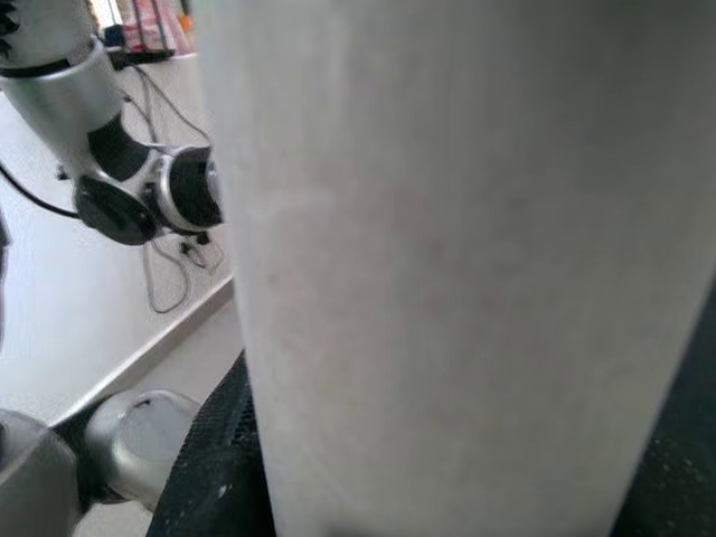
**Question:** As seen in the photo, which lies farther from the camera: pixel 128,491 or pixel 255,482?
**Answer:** pixel 128,491

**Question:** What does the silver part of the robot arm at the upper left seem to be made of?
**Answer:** It looks like metal.

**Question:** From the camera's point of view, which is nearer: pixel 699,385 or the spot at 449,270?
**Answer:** spot at 449,270

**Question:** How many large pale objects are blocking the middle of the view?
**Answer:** There is one large pale object blocking the middle of the view.

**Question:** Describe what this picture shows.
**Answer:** A large, blurry, pale grey object fills most of the view, with silver and black robot arm parts and loose cables against a white wall on the left.

